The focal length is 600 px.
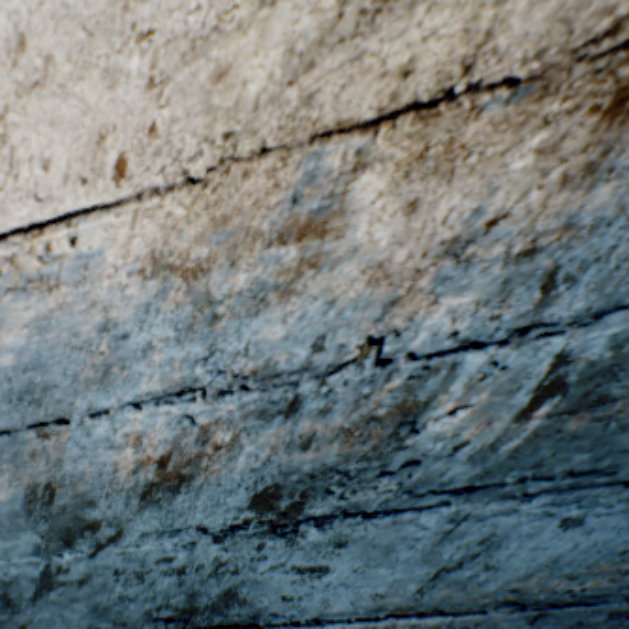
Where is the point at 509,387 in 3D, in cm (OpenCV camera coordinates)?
(22, 9, 75)

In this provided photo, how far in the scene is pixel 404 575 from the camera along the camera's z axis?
961 mm

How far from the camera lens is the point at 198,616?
1034 millimetres

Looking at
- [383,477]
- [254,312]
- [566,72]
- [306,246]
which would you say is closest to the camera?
[566,72]

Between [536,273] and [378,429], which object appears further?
[378,429]

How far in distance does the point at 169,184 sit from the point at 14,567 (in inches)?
30.4

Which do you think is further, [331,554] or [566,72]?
[331,554]

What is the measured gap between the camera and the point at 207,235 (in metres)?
0.62

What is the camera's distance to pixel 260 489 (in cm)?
85

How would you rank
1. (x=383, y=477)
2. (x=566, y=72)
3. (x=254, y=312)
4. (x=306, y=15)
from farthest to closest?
(x=383, y=477) > (x=254, y=312) > (x=566, y=72) > (x=306, y=15)

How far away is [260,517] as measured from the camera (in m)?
0.88

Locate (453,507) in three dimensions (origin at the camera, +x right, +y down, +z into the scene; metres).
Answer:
(0.18, 0.27, 0.87)

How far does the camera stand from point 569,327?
2.32 feet

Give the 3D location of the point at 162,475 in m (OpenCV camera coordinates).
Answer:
(-0.22, 0.23, 0.83)

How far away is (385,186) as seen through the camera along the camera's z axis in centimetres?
61

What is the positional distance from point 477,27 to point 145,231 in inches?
14.0

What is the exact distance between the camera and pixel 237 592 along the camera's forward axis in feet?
3.25

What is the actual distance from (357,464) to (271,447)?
117 mm

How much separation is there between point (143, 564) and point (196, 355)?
45 centimetres

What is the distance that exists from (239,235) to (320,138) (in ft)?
0.42

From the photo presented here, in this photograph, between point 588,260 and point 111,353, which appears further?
point 111,353

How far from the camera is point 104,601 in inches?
39.8

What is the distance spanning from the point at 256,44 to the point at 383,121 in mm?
135
